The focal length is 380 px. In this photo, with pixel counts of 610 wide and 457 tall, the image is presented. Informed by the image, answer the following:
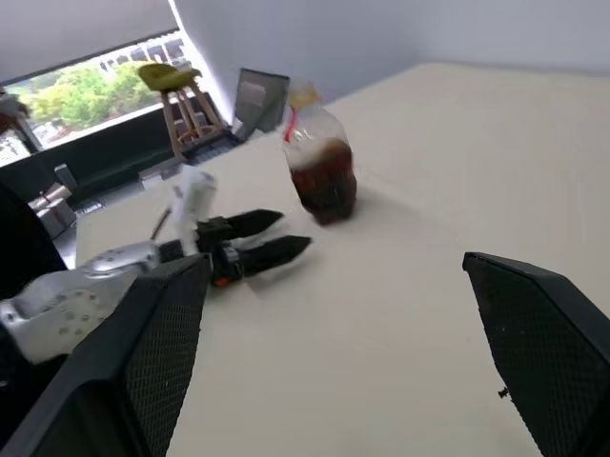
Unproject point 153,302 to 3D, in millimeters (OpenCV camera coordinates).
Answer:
(-26, 14, 69)

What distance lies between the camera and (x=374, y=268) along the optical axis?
1.101 ft

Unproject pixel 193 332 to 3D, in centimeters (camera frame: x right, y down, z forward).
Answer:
(-2.4, 2.4, 8.7)

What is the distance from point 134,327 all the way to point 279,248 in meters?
0.297

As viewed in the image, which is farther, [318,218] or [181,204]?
[318,218]

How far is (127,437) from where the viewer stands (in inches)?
2.37

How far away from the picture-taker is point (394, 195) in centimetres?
41.9

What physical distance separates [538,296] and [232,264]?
0.294 m

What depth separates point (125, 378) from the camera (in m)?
0.057

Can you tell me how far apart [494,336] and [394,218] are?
1.002 ft

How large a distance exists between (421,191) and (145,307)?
1.263ft

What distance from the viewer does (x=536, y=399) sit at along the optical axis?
0.072 m

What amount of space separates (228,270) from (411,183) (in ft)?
0.750

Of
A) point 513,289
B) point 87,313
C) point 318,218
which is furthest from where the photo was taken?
point 318,218

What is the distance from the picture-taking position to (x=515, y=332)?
79 mm

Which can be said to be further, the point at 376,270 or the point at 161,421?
the point at 376,270

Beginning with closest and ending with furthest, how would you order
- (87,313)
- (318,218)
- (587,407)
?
1. (587,407)
2. (87,313)
3. (318,218)

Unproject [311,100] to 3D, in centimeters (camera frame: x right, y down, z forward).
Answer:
(1.3, -13.0, 37.9)

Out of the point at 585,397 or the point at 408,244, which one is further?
the point at 408,244

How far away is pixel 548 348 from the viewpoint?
69mm

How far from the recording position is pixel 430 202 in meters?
0.392

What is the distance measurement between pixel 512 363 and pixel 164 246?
314 mm

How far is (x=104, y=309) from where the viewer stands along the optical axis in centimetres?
31.0
